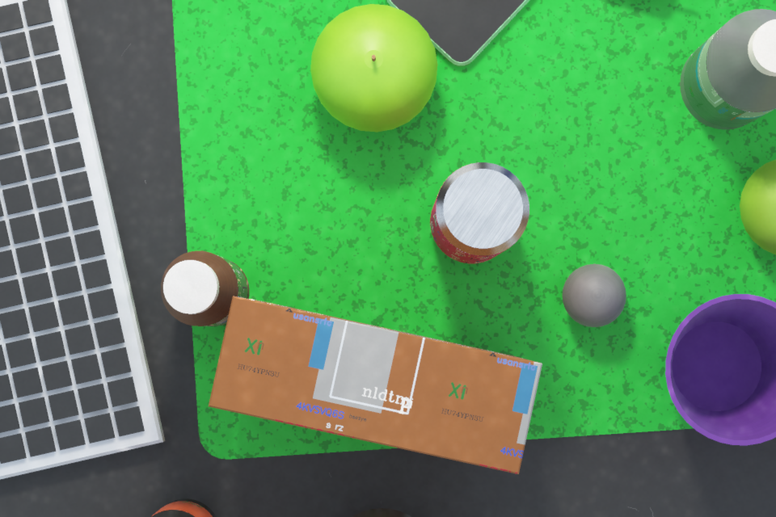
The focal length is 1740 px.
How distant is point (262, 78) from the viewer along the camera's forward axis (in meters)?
1.114

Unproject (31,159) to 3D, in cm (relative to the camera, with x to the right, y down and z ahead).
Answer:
(-22.5, -6.2, 109.6)

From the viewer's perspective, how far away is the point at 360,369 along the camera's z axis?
895 millimetres

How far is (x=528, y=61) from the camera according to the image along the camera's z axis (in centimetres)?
111.5

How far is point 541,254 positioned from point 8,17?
14.59 inches

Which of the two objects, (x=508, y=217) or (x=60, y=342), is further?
(x=60, y=342)

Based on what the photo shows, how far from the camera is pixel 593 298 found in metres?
1.069

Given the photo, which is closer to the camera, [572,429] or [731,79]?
[731,79]

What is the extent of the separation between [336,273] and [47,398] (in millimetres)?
199

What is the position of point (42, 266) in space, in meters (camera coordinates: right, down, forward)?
(-0.217, 0.005, 1.093)

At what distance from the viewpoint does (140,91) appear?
1115 mm

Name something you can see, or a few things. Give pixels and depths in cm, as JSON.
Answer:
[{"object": "ball", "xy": [594, 295], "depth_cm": 106.9}, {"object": "cup", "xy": [727, 369], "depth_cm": 110.3}]

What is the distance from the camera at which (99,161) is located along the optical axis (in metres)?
1.100

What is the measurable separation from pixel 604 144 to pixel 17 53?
0.377m

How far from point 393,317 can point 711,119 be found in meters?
0.236

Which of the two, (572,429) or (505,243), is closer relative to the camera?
(505,243)

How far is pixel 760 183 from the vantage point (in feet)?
3.498

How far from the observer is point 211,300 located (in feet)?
3.178
